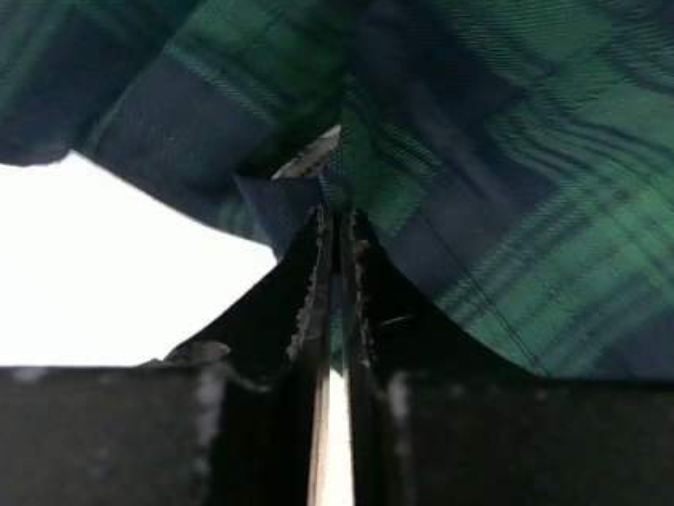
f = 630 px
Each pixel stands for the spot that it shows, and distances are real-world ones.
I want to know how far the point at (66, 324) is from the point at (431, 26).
14.1 centimeters or so.
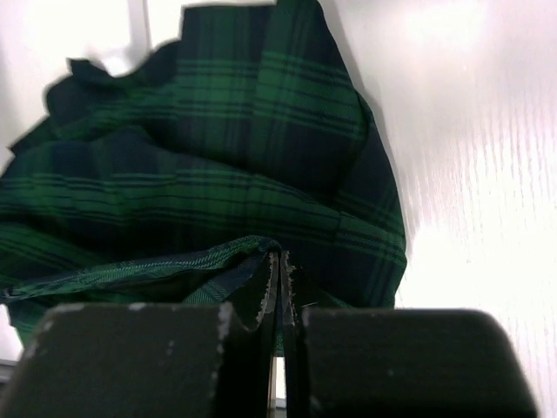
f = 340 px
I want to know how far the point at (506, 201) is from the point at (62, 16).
42.3 centimeters or so.
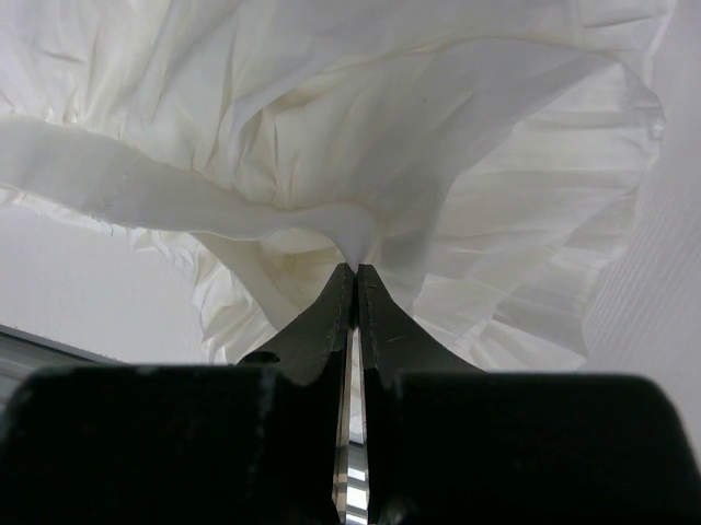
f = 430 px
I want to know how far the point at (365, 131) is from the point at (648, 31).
14.5 centimeters or so.
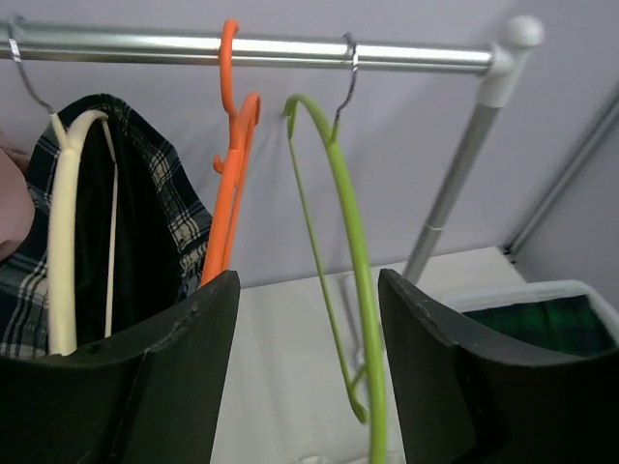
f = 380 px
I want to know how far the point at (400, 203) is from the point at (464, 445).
69.2 centimeters or so.
